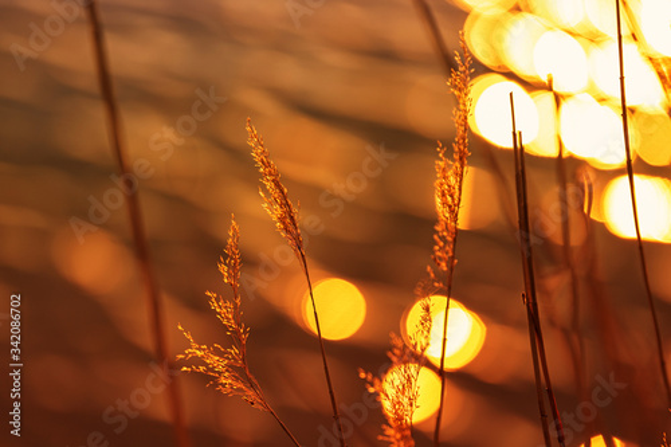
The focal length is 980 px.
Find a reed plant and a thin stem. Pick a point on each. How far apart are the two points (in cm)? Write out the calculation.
Reed plant: at (236, 332), depth ~ 93.7 cm
Thin stem: at (532, 281), depth ~ 90.3 cm
Difference in the image plane ~ 27.9 cm
Depth difference = 93.7 - 90.3 = 3.4 cm
Straight-line distance = sqrt(difference in the image plane**2 + depth difference**2) = sqrt(27.9**2 + 3.4**2) = 28.1 cm
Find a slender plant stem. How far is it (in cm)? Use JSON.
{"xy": [569, 255], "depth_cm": 104.0}
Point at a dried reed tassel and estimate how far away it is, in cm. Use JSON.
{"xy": [448, 200], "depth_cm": 88.4}
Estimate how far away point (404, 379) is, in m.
0.891
